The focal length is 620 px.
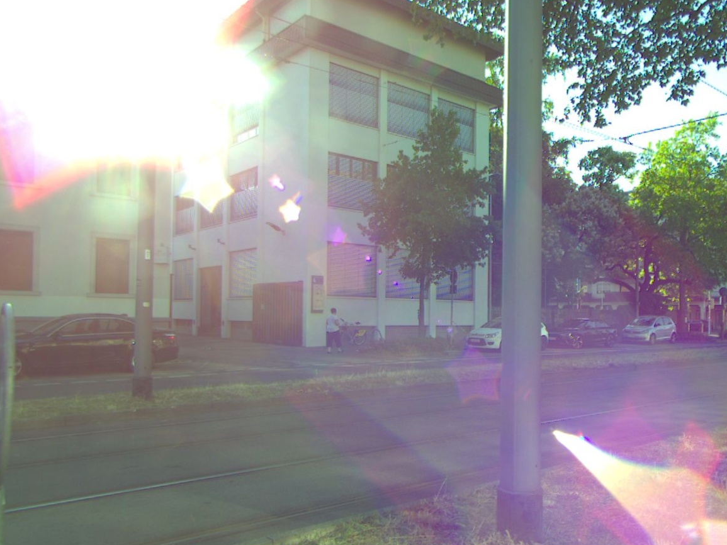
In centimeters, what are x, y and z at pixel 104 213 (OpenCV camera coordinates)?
(-855, -187, 2179)

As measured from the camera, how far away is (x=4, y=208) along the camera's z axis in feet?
66.1

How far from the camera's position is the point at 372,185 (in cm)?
2461

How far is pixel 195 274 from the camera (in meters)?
35.5

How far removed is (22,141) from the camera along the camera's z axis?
67.3 feet

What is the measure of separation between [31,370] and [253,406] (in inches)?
340

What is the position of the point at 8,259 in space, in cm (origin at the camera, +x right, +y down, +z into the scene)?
(-1073, -35, 2014)

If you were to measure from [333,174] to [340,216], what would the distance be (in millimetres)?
1777

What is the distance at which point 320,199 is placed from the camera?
26.8 metres

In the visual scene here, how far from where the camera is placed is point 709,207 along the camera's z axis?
35.6 metres

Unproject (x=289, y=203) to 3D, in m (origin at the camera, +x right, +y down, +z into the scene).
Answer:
(-3.10, -2.81, 27.28)

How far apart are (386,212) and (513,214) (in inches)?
837

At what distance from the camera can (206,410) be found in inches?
371

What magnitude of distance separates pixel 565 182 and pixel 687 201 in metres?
9.01

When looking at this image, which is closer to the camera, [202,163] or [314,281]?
[314,281]

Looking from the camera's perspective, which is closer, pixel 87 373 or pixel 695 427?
pixel 695 427

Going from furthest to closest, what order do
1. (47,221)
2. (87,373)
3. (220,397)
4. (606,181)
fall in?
(606,181)
(47,221)
(87,373)
(220,397)

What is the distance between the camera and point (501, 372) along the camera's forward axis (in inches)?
140

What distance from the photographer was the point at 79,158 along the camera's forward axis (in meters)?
21.4

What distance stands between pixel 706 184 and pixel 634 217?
501 centimetres

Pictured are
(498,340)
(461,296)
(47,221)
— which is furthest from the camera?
(461,296)

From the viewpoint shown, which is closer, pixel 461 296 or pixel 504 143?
pixel 504 143

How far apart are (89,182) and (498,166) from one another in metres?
20.5
